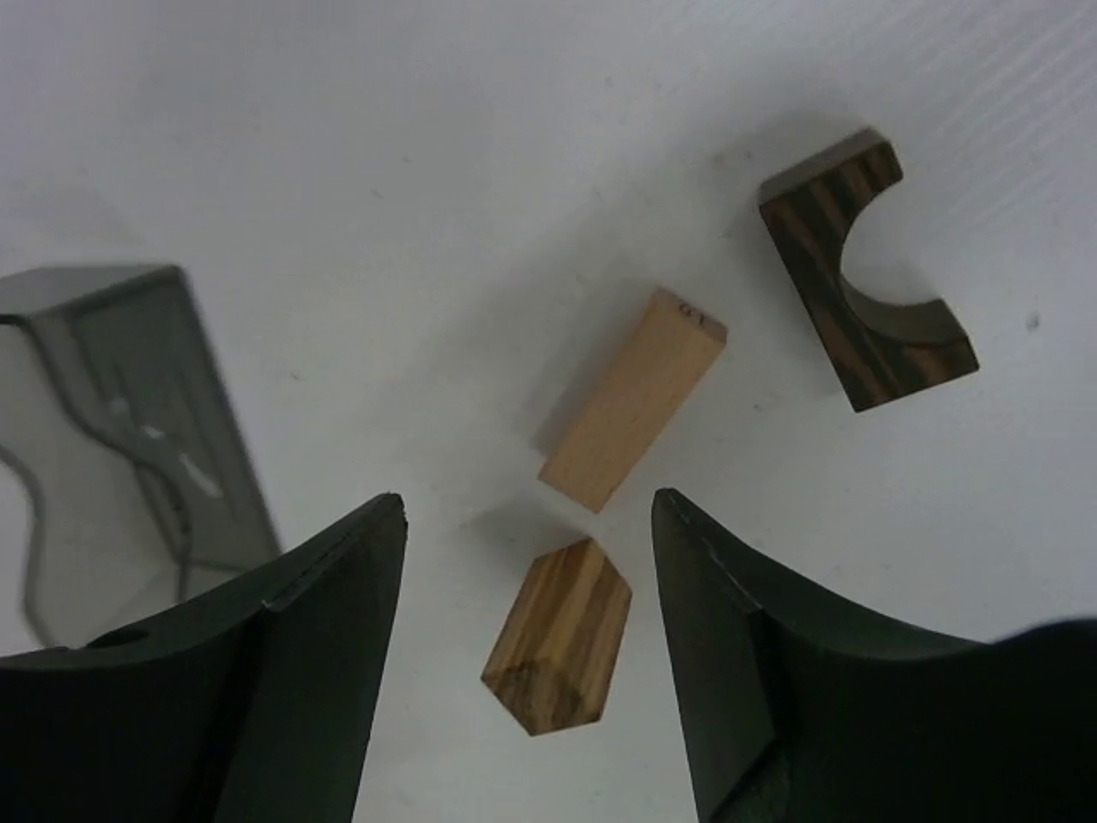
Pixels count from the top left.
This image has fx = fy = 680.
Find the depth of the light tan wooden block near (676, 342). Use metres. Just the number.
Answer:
0.193
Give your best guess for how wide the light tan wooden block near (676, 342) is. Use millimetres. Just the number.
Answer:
24
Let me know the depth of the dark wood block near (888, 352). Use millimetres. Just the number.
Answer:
163
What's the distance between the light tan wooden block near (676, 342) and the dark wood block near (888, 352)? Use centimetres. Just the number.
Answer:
5.5
